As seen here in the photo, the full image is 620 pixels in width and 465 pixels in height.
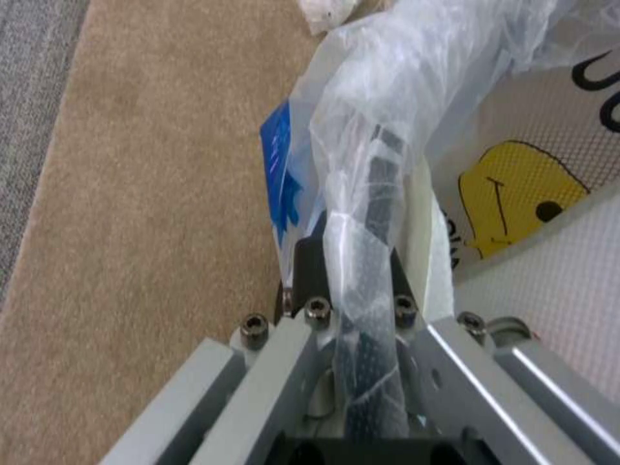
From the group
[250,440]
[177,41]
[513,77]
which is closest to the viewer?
[250,440]

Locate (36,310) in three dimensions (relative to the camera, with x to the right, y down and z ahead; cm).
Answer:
(-29.8, 6.2, 33.9)

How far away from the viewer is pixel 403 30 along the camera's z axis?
0.116 meters

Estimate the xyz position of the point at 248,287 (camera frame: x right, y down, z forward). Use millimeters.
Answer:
(-74, 49, 387)

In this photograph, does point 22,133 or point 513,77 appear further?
point 22,133

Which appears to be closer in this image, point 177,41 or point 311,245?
point 311,245

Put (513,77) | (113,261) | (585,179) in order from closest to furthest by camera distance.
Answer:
(513,77) < (585,179) < (113,261)

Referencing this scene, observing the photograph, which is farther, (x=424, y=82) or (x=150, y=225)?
(x=150, y=225)

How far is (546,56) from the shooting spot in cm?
14.3

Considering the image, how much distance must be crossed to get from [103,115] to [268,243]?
0.260 m

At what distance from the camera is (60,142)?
1.307 feet

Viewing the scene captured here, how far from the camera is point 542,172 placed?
0.189 meters

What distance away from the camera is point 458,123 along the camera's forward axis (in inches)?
6.62

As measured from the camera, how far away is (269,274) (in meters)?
0.397

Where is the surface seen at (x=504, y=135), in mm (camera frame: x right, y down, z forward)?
(115, -44, 184)

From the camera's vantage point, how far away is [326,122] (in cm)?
11.5

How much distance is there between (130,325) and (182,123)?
0.697 ft

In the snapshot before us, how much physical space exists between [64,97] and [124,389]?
1.004 feet

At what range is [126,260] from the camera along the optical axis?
0.371m

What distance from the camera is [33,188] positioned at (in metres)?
0.383

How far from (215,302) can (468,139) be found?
298 millimetres

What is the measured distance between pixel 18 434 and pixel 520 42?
463 millimetres

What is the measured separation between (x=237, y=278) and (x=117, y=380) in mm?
149
